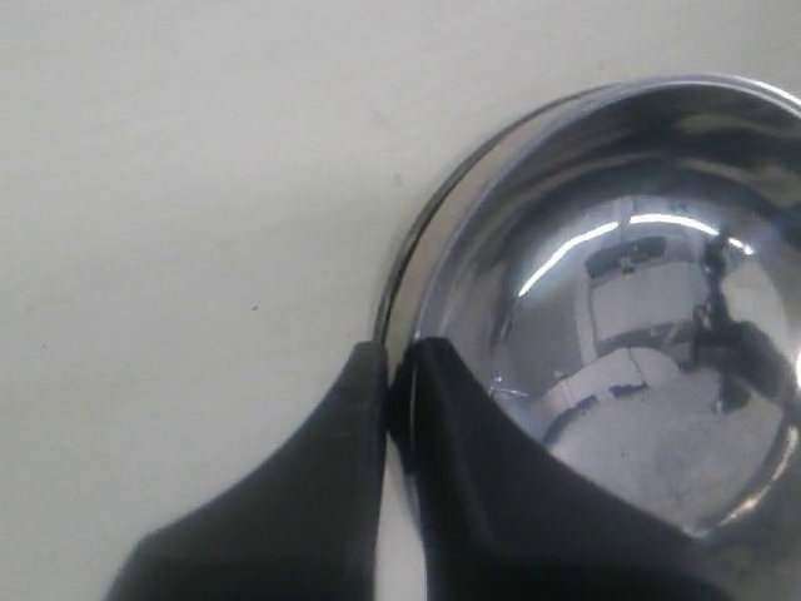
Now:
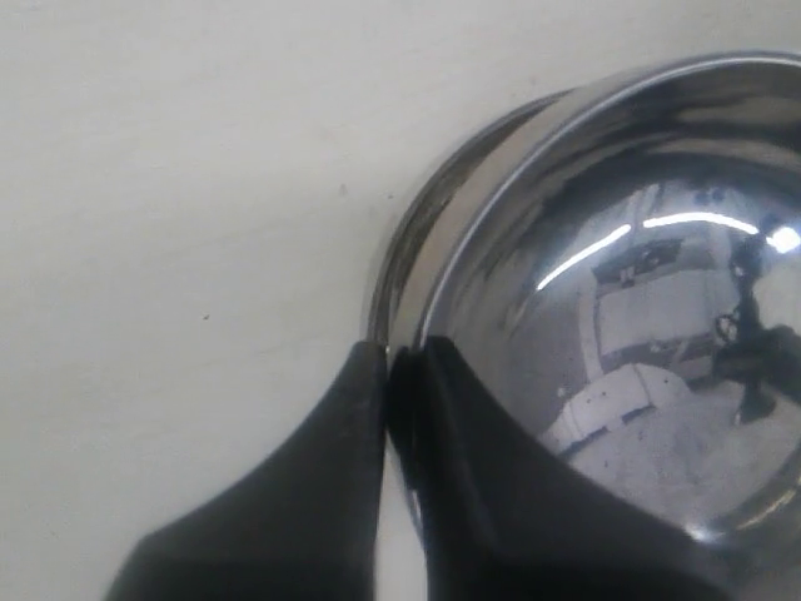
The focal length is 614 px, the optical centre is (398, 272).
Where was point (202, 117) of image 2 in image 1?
[253, 94]
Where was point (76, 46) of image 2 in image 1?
[125, 19]
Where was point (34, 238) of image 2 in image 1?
[81, 220]
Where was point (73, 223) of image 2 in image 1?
[120, 205]
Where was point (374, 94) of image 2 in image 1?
[434, 71]
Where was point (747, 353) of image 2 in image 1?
moved
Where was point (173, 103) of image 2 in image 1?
[223, 79]
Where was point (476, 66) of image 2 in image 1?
[544, 41]
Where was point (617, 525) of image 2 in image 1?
on the gripper
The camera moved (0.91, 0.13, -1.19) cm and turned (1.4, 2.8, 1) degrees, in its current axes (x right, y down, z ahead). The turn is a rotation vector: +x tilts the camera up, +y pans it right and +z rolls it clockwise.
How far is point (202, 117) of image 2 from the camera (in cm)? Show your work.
In image 1: (253, 94)
Lens distortion: small
With the camera's turn undone = (253, 94) rotated by (-1.4, -2.8, -1) degrees = (219, 111)
Disparity in x = 219 - 202 = 17 px
Pixels from centre = 219 - 398 = -179 px
Depth = (focal length · move right - pixels from centre · move ahead) / disparity = (614 · 0.91 - (-179) · (-1.19)) / 17 = (558.74 - 213.01) / 17 = 345.73 / 17 = 20.3 cm
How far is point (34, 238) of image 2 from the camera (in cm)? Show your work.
In image 1: (81, 220)
Lens distortion: small
With the camera's turn undone = (81, 220) rotated by (-1.4, -2.8, -1) degrees = (42, 240)
Disparity in x = 42 - 34 = 8 px, too small to triangulate
Estimated depth ≈ 20.8 cm
